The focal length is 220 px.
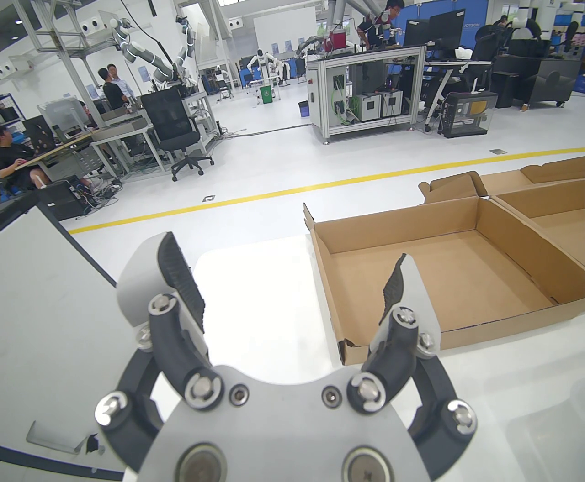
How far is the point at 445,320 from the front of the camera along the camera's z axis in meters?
0.288

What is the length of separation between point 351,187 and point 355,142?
3.800 ft

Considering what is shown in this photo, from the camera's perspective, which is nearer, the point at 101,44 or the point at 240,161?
the point at 240,161

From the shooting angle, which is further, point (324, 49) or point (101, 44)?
point (101, 44)

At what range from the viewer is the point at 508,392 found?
0.214 m

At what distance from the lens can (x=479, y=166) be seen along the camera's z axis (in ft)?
6.428

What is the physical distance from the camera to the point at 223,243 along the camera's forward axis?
1740 mm

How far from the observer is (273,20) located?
15.971ft

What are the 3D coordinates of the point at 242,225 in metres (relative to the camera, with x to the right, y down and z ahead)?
(-0.362, -0.159, 1.874)

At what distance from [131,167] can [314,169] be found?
3302mm

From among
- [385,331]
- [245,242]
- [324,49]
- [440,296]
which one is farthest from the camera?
[324,49]

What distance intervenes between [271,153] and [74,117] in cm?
323.4

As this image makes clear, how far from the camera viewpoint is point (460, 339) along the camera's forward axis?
9.49 inches

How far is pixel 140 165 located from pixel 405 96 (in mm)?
4291

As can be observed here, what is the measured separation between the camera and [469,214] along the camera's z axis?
0.396 m

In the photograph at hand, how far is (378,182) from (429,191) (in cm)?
157.9

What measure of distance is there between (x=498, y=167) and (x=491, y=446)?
2.631m

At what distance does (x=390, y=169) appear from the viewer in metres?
2.175

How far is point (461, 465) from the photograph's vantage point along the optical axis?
0.591 feet

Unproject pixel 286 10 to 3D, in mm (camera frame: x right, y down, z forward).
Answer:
(43, -5502, 4791)

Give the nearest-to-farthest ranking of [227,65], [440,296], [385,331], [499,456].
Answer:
1. [385,331]
2. [499,456]
3. [440,296]
4. [227,65]

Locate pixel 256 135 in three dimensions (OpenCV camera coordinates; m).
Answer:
(-0.492, -1.896, 3.783)

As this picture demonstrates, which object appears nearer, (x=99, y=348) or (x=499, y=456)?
(x=499, y=456)
